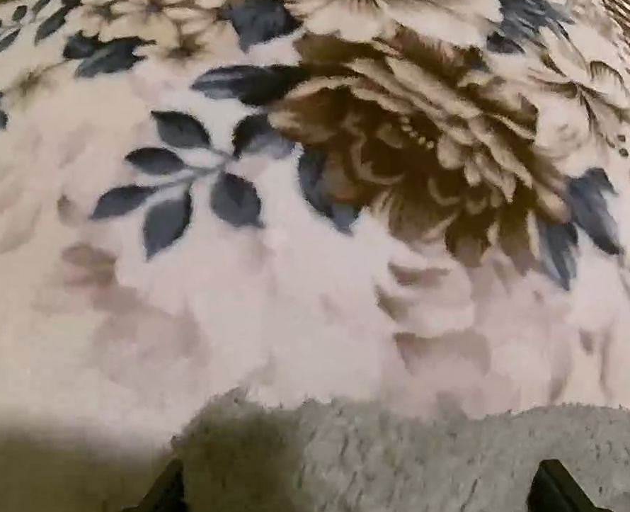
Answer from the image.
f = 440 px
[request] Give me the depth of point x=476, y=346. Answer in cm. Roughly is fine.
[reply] 18 cm.
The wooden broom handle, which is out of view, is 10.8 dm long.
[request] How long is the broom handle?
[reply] The broom handle is 10.8 dm long.
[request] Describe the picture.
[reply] A pale fabric printed with brown flowers and dark blue-grey leaves lies beyond a fuzzy grey surface, with two dark gripper tips at the bottom edge.
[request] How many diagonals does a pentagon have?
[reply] A pentagon has five diagonals.
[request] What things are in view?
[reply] Floral fabric, grey fuzzy material, dark gripper tips
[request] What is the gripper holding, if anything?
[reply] Nothing clearly held
